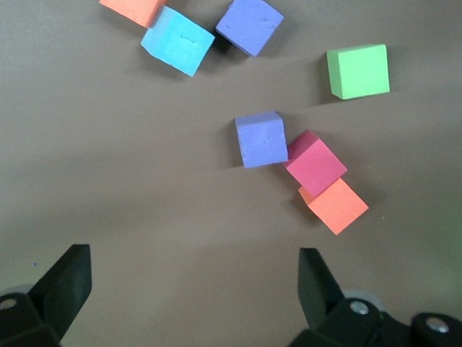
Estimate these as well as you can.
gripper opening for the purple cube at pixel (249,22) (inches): 2.4
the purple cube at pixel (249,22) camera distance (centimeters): 42.6
